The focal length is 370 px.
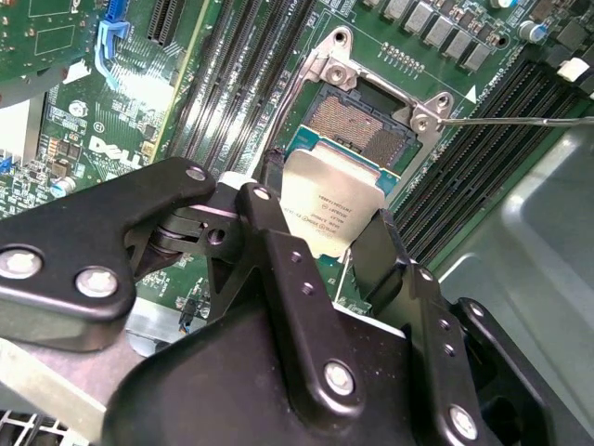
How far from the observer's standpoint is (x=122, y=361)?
6.1cm

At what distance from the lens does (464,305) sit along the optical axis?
0.120 m

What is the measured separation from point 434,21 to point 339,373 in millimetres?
143

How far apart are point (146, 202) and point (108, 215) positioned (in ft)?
0.034

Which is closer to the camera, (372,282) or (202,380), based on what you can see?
(202,380)

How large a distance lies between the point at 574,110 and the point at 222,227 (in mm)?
174

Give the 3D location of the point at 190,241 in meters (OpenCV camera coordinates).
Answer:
(-0.030, 0.006, 0.105)

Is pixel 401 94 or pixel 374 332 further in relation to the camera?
pixel 401 94

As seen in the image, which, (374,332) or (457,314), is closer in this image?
(374,332)

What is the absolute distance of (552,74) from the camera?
15.3 cm

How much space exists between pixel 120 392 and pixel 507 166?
0.193m

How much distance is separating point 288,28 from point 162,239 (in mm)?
105

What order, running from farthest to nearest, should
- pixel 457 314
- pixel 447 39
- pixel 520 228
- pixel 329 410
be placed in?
pixel 520 228 → pixel 447 39 → pixel 457 314 → pixel 329 410

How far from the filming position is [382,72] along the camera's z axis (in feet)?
0.534

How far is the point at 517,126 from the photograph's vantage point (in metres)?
0.173

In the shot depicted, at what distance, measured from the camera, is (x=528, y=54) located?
0.509 feet

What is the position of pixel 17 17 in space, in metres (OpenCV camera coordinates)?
(-0.073, -0.053, 0.095)

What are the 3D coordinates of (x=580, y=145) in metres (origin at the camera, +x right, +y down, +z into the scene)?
(0.137, -0.036, 0.175)

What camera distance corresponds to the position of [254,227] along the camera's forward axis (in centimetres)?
9.5

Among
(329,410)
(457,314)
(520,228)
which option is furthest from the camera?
(520,228)

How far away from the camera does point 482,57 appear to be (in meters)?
0.154

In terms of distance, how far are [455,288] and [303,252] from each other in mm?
151

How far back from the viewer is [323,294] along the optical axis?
0.261 ft
